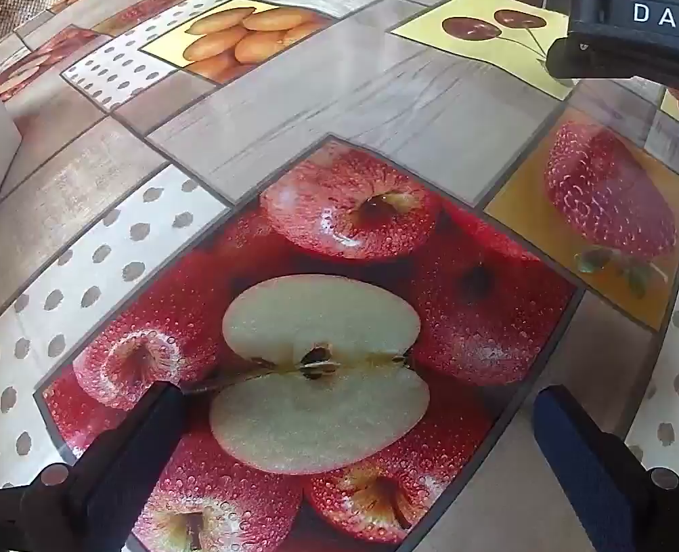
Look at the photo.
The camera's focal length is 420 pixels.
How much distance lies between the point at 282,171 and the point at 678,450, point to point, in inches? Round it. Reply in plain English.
The Euclidean distance from the point at 282,171 to the point at 678,450 measures 7 in.
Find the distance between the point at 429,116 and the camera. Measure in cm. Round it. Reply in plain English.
The distance between the lens and the point at 429,116 is 18 cm.
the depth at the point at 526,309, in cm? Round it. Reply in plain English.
From where the picture was taken, the point at 526,309 is about 13 cm away.
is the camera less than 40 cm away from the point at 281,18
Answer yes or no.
Yes
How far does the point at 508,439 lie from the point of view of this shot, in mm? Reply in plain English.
The distance between the lens and the point at 508,439 is 104 mm.
